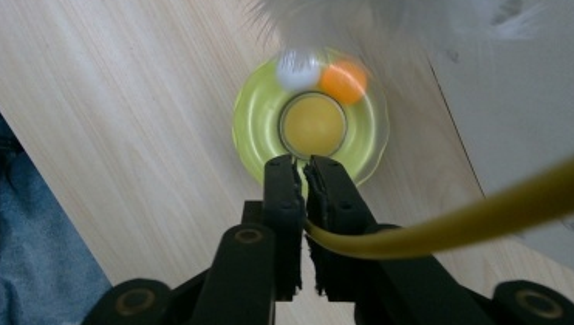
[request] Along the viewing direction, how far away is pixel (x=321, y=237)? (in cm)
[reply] 8.2 centimeters from the camera.
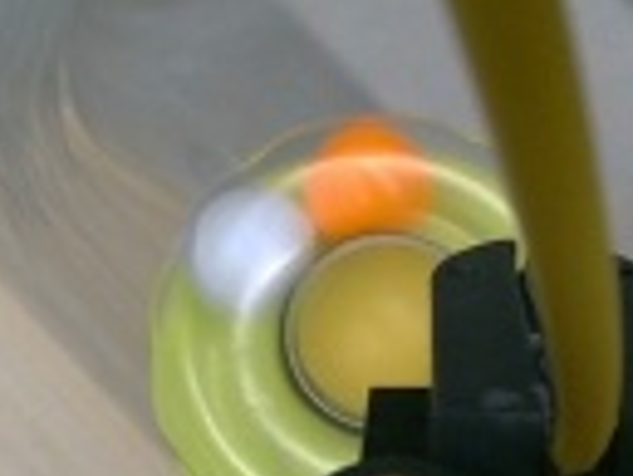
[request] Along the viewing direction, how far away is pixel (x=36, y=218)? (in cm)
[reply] 47.4 centimeters from the camera.
